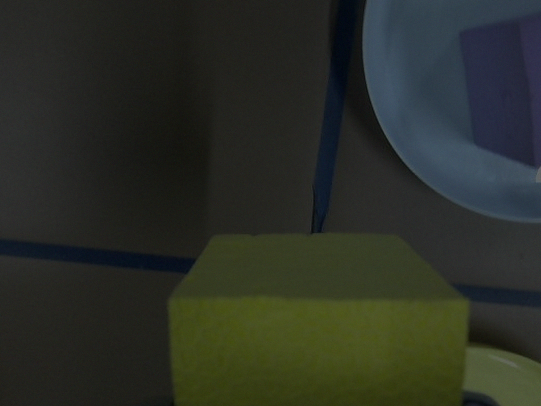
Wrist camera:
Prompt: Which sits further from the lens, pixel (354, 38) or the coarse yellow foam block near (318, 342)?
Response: pixel (354, 38)

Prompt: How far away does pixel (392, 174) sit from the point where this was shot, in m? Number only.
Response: 0.265

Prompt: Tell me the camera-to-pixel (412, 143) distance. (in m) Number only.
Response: 0.254

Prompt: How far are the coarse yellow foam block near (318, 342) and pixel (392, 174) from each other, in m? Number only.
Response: 0.173

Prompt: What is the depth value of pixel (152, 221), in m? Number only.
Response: 0.273

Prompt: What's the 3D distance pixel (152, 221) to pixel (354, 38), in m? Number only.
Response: 0.149

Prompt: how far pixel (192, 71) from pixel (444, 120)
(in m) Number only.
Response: 0.136

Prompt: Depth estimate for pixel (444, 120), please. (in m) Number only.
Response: 0.253

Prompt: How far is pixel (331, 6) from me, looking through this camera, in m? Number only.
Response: 0.241

